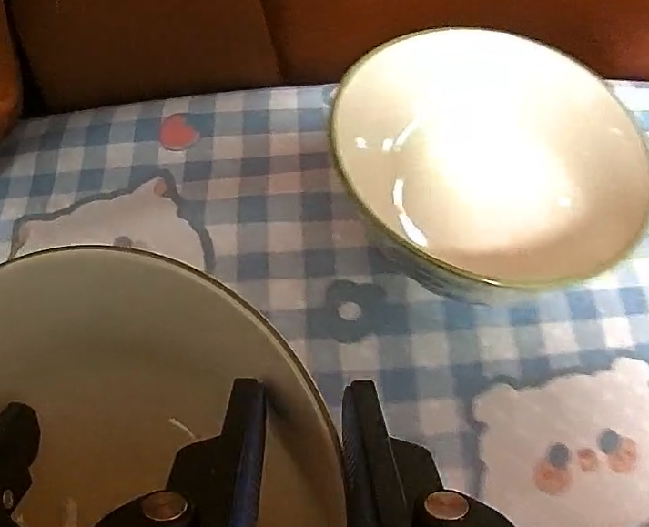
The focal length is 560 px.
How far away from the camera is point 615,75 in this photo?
1.011ft

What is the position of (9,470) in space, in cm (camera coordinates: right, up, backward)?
(-7.8, -5.2, -11.8)

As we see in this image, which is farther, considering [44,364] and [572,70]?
[572,70]

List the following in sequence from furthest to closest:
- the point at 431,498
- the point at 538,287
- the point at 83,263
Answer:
the point at 538,287 > the point at 83,263 > the point at 431,498

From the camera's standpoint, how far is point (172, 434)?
139 millimetres

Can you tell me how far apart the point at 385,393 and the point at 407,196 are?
0.083m

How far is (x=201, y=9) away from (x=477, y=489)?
0.243 m

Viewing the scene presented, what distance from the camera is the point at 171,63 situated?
27.5 cm

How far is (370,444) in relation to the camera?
0.311ft

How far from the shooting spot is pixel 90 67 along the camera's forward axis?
26.6 centimetres

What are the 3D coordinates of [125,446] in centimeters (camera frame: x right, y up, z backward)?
(-5.4, -5.0, -14.1)

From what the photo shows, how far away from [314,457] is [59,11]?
22.6 cm

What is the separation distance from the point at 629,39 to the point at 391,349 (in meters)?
0.236

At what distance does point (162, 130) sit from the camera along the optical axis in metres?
0.289

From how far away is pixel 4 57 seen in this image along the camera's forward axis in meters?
0.211

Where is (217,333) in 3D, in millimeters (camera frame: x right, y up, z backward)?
(-24, -16, -125)

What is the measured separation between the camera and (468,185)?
0.794 ft

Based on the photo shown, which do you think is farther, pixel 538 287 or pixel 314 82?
pixel 314 82

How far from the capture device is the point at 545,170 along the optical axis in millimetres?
234

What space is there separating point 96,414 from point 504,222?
0.598 feet

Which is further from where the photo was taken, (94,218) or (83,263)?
(94,218)

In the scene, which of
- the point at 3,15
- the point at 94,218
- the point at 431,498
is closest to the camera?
the point at 431,498

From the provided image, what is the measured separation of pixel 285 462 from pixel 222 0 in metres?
0.214
